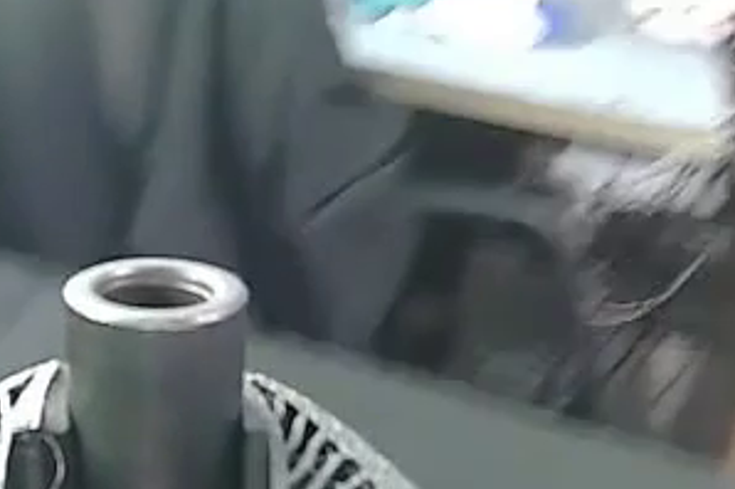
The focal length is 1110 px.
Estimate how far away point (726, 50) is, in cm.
100.5
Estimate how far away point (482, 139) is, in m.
0.957
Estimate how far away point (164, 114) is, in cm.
74.5
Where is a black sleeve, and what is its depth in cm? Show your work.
Location: (151, 472)
Endpoints: (67, 442), (242, 446)
Size in the image = √((242 − 67)² + (446 − 442)²) = 175 px
Actual size ≈ 1.9 cm
Distance = focal length × actual size ÷ size in the image = 1110 × 1.9 ÷ 175 = 12.1 cm
